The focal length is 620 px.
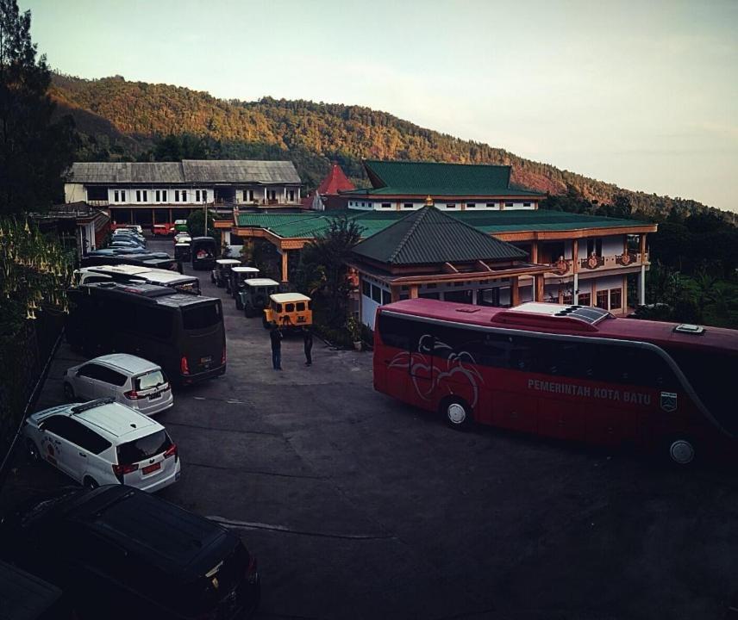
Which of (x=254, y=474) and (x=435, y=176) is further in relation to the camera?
(x=435, y=176)

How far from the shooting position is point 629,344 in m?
15.0

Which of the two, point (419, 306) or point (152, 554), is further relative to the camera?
point (419, 306)

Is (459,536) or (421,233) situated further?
(421,233)

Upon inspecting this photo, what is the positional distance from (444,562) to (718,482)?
6949 mm

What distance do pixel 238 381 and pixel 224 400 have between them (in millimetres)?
2332

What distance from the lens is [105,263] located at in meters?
38.2

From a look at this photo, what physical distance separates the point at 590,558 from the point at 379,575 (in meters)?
3.96

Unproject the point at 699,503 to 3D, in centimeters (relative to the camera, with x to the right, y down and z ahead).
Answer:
(705, 413, 1325)

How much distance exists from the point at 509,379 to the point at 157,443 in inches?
358

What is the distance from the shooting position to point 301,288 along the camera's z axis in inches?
1405

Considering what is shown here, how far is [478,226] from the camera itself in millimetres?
39219

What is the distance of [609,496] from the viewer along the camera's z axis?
1384 cm

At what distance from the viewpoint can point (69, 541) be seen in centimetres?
974

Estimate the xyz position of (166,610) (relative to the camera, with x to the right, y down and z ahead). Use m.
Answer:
(-2.84, 4.22, 8.72)

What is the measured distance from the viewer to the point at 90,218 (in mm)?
45344

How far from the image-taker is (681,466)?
48.2ft

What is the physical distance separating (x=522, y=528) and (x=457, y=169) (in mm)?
42560

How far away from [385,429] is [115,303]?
11665 millimetres

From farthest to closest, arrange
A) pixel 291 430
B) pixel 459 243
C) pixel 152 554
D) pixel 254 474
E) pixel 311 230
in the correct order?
1. pixel 311 230
2. pixel 459 243
3. pixel 291 430
4. pixel 254 474
5. pixel 152 554

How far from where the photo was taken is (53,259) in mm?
20484

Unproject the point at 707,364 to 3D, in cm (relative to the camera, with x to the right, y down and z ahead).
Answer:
(768, 124, 1409)

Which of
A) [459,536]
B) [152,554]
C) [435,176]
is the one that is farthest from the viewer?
[435,176]
